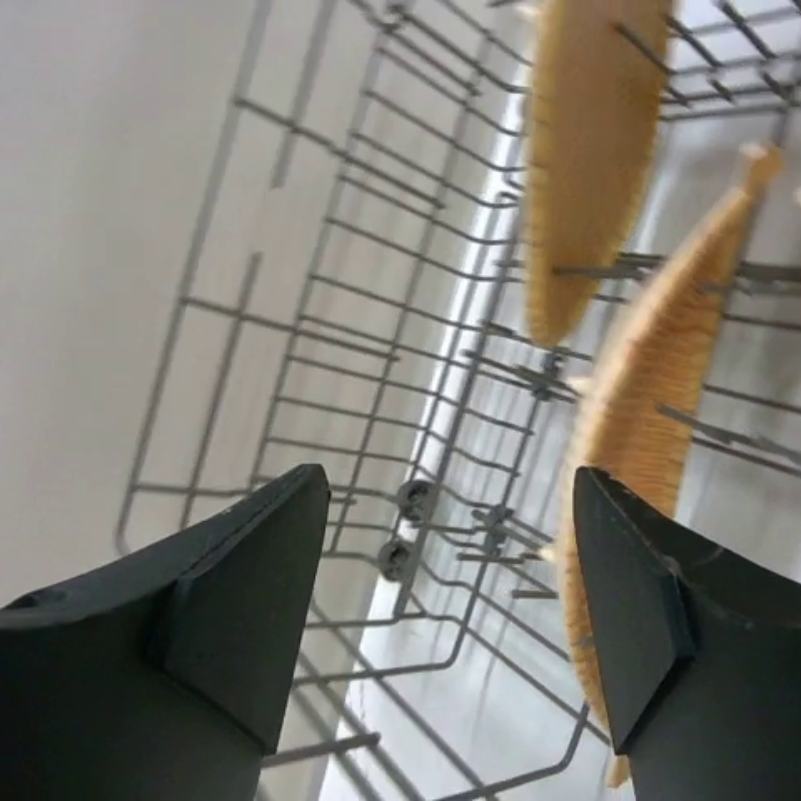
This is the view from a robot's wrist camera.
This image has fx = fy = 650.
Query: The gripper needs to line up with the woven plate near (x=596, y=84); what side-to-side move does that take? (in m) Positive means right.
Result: 0.055
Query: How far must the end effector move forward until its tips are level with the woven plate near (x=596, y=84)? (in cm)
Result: 19.8
